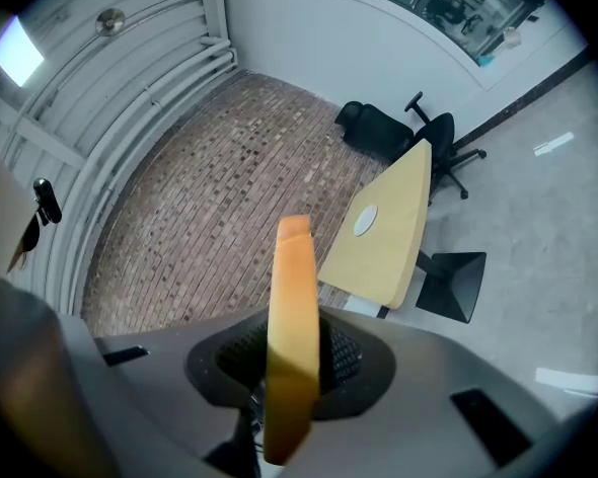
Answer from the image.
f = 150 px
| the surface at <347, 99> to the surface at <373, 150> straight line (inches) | 27.4 |
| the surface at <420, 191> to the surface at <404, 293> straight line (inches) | 11.5 |
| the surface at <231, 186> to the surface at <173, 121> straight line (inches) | 43.8 |
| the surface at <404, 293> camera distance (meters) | 0.311 |
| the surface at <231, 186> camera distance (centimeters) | 107.2 |
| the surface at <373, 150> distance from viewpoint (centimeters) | 114.7 |
